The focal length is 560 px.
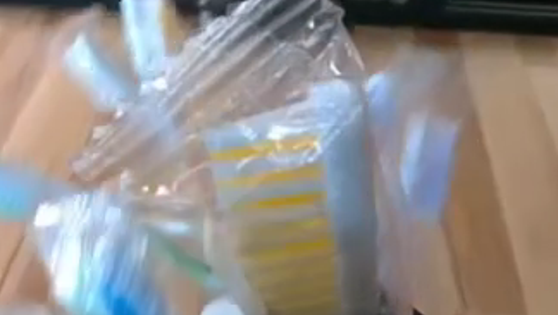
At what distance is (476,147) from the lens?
0.42m

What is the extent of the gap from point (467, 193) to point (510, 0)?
25.3 centimetres

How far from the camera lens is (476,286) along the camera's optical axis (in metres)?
0.33

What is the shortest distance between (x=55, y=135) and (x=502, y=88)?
1.167 ft

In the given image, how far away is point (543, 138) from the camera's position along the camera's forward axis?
0.42m

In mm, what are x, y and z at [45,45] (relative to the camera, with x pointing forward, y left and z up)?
(504, 204, 97)

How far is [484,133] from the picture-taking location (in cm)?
42.7

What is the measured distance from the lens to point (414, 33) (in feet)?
1.73

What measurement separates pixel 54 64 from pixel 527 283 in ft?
1.33

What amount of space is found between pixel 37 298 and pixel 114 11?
0.32 metres

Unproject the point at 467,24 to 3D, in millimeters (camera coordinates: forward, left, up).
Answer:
(526, -174, 121)

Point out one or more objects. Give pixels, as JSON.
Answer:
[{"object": "wrapped toothbrush", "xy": [297, 233]}]

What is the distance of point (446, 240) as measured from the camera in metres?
0.35

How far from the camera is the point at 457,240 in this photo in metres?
0.35

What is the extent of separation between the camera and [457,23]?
526 millimetres
